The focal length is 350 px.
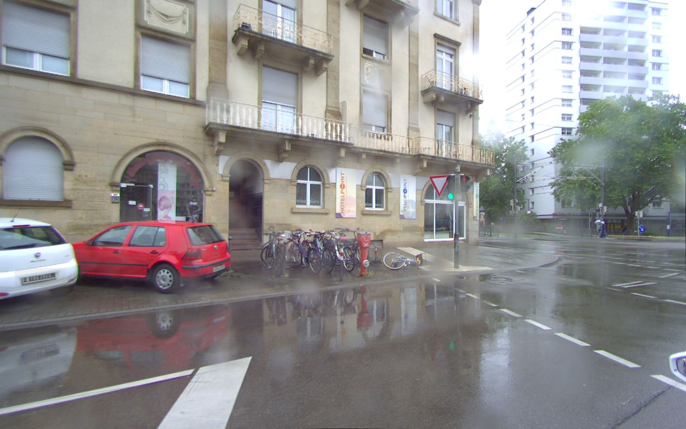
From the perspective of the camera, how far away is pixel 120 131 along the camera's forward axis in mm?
11664

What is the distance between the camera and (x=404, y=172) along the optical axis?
18416 millimetres

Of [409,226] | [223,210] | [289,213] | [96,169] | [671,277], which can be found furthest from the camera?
[409,226]

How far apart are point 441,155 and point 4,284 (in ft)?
56.5

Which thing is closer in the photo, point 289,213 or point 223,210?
point 223,210

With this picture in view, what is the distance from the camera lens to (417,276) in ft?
31.6

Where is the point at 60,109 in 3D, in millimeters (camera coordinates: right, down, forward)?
(-8769, -3166, 10815)

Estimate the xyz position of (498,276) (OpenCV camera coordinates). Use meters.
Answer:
(4.21, 1.56, 9.67)

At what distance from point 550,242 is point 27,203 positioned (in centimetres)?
3394

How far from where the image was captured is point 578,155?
191ft

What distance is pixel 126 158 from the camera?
38.9 feet

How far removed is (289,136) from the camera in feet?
45.9

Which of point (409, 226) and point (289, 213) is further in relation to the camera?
point (409, 226)

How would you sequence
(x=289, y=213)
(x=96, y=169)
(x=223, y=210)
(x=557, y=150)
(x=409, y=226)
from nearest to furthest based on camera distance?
1. (x=96, y=169)
2. (x=223, y=210)
3. (x=289, y=213)
4. (x=409, y=226)
5. (x=557, y=150)

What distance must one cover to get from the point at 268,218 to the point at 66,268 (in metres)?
8.19

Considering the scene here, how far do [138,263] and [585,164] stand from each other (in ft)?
221

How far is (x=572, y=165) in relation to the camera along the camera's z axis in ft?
231

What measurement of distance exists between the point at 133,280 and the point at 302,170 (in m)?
11.0

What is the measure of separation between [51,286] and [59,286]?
168 mm

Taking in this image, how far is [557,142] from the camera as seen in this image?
70.3m

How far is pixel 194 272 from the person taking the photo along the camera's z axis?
7.46 metres

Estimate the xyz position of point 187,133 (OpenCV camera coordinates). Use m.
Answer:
(-5.74, -2.91, 12.74)

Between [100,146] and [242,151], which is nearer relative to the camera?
[100,146]
